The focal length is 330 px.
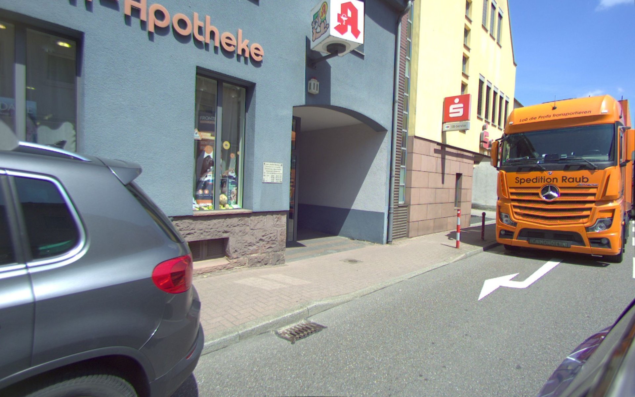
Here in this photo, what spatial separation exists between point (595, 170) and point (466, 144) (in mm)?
5641

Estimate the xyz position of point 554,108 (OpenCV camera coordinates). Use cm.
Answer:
(586, -201, 797)

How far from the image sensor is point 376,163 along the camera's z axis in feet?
29.1

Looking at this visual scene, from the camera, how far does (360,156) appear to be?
9253mm

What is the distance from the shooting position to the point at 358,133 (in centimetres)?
926

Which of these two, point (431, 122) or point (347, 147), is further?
point (431, 122)

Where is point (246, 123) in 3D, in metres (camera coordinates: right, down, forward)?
(-1.16, -1.19, 5.71)

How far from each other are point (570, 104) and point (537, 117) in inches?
26.1

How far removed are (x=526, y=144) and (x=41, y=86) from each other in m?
11.3

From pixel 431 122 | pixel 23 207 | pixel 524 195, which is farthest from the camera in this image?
pixel 431 122

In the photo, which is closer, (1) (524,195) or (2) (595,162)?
(2) (595,162)

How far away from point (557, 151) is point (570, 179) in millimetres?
2515

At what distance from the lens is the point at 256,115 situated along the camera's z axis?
18.3 ft

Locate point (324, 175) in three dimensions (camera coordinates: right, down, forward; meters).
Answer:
(0.36, -0.57, 10.24)

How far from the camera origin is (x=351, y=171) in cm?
951

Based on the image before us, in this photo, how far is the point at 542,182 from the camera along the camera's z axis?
7.84 metres

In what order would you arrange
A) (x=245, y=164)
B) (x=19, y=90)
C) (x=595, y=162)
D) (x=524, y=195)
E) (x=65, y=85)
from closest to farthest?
(x=19, y=90), (x=65, y=85), (x=245, y=164), (x=595, y=162), (x=524, y=195)

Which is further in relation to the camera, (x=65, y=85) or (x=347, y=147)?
(x=347, y=147)

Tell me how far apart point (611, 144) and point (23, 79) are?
37.5 ft

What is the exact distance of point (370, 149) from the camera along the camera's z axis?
29.5ft

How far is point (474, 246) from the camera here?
347 inches

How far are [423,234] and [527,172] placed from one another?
3365 millimetres

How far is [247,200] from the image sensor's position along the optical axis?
5.75 m
